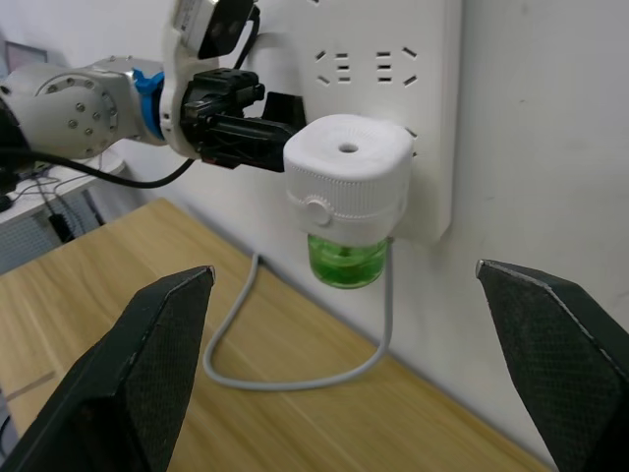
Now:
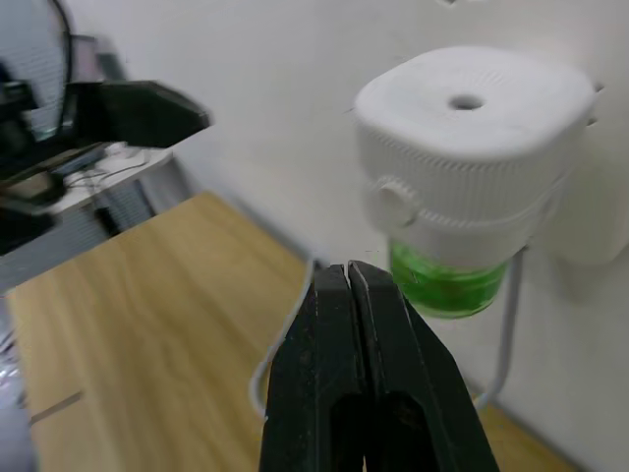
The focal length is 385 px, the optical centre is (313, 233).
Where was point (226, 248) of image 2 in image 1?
[181, 247]
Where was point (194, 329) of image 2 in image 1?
hidden
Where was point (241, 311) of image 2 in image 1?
hidden
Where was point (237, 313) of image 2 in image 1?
hidden
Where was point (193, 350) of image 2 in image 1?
hidden
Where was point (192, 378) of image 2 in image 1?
hidden
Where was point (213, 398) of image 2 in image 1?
hidden
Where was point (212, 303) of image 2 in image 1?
hidden
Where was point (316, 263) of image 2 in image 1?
[260, 258]
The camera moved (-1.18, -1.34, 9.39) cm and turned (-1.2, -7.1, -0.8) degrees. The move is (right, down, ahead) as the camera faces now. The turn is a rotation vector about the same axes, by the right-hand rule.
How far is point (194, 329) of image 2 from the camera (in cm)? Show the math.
Same point in image 1: hidden, so can't triangulate
Depth by eye ≈ 42.9 cm
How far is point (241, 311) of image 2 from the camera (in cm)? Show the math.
Same point in image 1: hidden, so can't triangulate
Depth by eye ≈ 43.9 cm
